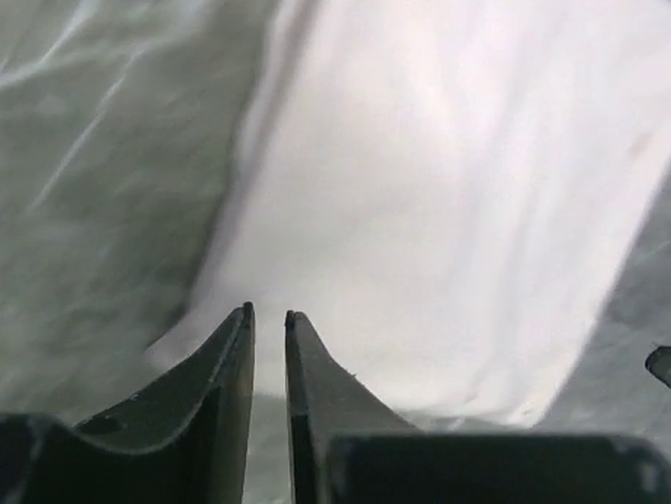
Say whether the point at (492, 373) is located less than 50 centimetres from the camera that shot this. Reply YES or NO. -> YES.
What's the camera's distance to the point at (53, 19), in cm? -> About 15.9 centimetres.
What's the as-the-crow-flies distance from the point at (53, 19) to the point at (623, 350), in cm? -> About 41.3 centimetres.
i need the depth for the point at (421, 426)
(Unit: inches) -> About 11.0 inches.
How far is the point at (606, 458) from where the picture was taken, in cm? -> About 3.4 centimetres.
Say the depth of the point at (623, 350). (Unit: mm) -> About 421 millimetres.
